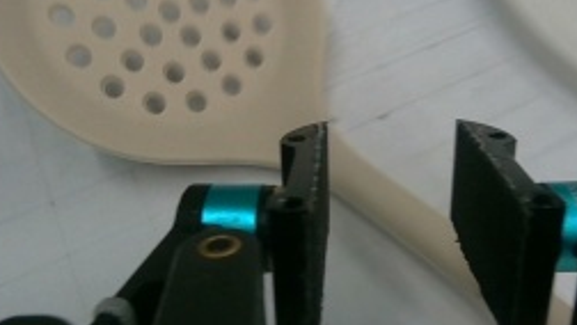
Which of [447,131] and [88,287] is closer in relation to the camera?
[88,287]

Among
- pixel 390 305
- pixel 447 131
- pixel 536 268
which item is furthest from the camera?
pixel 447 131

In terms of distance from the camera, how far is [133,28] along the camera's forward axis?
160mm

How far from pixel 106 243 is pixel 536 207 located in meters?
0.119

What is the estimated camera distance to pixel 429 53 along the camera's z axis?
185 millimetres

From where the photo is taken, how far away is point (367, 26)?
0.193 m

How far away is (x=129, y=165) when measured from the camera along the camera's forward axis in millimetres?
162

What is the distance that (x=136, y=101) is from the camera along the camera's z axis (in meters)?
0.158

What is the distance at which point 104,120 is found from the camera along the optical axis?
152 millimetres

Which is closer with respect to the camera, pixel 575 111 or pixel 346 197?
pixel 346 197

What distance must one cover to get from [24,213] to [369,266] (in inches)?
4.03

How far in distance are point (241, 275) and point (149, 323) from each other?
0.018m

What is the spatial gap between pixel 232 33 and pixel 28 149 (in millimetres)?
75

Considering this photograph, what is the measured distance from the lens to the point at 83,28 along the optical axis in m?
0.154

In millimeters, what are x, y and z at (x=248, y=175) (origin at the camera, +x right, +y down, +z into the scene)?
(-12, 4, 159)

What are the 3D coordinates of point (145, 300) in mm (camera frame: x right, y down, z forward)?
(-20, 20, 74)

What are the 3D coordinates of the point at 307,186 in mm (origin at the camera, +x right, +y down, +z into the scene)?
(3, 4, 81)

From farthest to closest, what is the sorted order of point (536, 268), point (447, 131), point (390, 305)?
point (447, 131)
point (390, 305)
point (536, 268)

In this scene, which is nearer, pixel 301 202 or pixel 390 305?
pixel 301 202

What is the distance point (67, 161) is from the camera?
0.537 feet

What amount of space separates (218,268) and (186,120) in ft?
0.339

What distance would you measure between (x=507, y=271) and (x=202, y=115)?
11.4 centimetres

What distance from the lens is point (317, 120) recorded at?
167 millimetres
